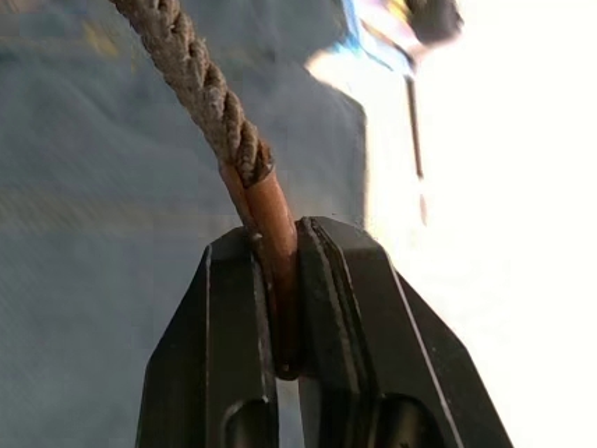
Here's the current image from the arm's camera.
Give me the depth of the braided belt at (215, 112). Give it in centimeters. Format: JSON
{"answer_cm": 7.7}
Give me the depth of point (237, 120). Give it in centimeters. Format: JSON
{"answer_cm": 7.7}
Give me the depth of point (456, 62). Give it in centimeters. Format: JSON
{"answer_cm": 63.9}
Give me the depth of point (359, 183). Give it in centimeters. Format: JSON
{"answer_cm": 47.3}
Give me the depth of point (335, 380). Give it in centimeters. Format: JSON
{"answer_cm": 6.2}
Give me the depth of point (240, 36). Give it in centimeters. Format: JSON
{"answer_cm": 31.1}
